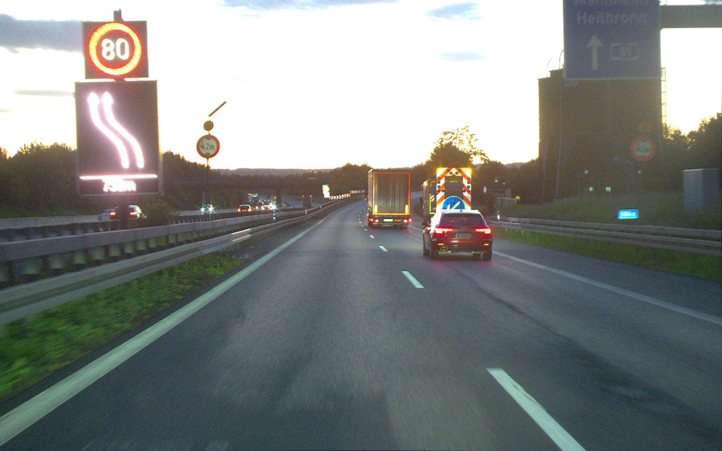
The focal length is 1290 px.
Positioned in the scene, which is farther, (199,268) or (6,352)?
(199,268)

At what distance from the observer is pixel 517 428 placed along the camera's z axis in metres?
9.00

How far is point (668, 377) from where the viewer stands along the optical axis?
39.0 feet

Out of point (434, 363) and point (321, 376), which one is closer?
point (321, 376)

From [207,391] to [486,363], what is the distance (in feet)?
10.8

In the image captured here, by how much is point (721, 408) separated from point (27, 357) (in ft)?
21.3

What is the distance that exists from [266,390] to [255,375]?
117 cm

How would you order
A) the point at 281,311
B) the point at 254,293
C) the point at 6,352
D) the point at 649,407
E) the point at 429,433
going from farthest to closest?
the point at 254,293
the point at 281,311
the point at 6,352
the point at 649,407
the point at 429,433

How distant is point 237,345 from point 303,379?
117 inches

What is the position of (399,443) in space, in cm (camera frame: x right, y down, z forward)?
(27, 144, 841)

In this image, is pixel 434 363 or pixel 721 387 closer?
pixel 721 387

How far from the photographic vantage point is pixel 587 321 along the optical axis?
57.3 ft

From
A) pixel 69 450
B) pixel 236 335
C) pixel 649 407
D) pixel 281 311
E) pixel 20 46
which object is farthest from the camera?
pixel 20 46

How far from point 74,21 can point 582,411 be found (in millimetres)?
20068

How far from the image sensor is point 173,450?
26.6ft

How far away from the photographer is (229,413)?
382 inches

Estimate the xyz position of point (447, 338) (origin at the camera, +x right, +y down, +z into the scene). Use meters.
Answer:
(1.04, 1.37, 15.08)

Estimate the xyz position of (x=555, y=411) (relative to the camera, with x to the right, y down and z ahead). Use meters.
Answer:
(1.49, 1.44, 9.77)

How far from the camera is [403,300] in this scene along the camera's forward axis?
20.8 meters

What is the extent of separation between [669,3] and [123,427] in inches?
1307

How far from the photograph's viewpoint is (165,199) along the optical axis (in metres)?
27.7

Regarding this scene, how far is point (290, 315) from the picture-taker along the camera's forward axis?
59.5 feet

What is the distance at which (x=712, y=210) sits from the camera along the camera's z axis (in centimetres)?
4318
